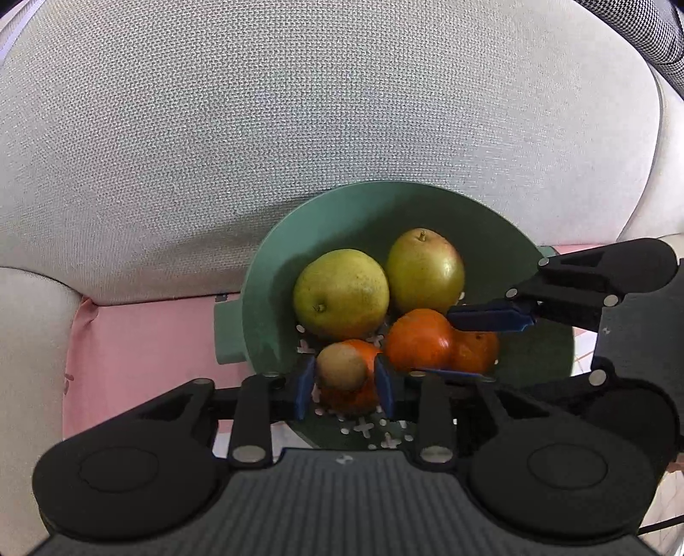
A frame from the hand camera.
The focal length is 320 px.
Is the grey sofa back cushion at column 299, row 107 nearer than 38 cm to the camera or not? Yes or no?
yes

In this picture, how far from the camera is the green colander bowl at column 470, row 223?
22.2 cm

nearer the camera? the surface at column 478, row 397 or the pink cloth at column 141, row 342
the surface at column 478, row 397

